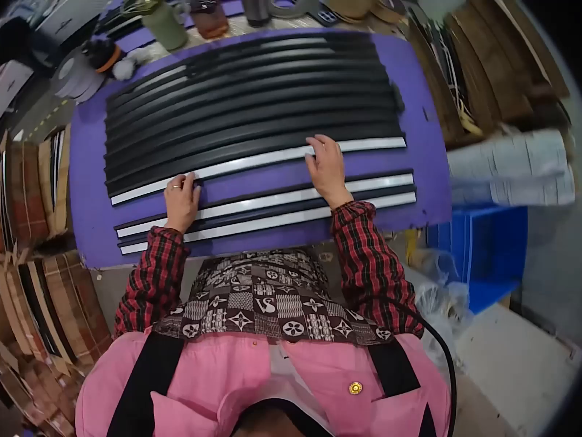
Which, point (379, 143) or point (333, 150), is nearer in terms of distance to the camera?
point (333, 150)

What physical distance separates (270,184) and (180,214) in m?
0.208

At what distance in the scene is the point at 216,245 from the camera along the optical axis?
0.518 metres

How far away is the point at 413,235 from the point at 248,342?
1.365 meters

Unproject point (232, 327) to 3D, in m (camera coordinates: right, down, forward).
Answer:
(-0.050, 0.096, 0.176)

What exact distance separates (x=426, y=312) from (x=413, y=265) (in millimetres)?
457

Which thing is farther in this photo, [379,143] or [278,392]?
[379,143]

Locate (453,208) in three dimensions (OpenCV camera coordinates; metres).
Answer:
(0.885, -0.069, 0.978)

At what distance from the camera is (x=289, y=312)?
216mm

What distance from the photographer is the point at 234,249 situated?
0.523m

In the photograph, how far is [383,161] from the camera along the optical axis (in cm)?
49.5

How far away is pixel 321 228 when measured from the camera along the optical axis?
52.1cm

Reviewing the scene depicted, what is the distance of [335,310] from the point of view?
0.228 m

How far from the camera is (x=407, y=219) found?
525 millimetres

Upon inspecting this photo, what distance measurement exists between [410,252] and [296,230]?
1098mm

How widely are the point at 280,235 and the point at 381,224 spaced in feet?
0.831

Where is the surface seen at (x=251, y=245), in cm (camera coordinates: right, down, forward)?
(-9.3, 6.3, 52.2)

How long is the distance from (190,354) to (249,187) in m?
0.391

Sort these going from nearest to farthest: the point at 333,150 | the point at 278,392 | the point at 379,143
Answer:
the point at 278,392 < the point at 333,150 < the point at 379,143

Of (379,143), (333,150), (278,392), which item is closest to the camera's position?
(278,392)

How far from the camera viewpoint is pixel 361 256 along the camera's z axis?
34.2cm

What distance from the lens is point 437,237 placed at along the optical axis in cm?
115.4
